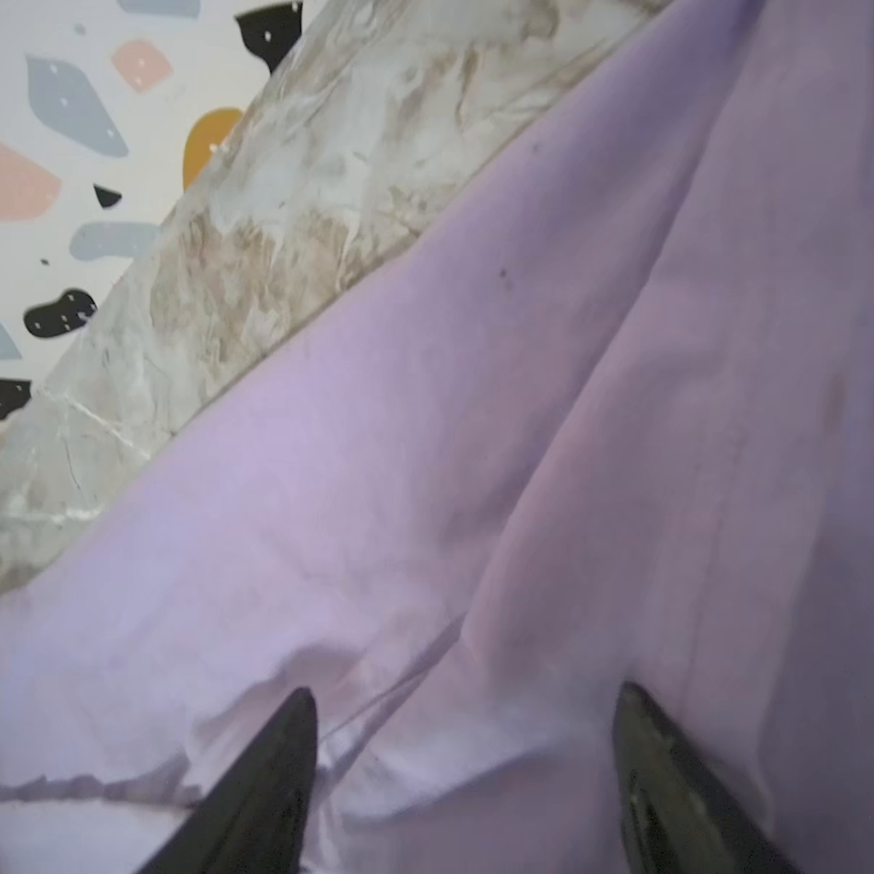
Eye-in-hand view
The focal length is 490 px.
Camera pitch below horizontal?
53 deg.
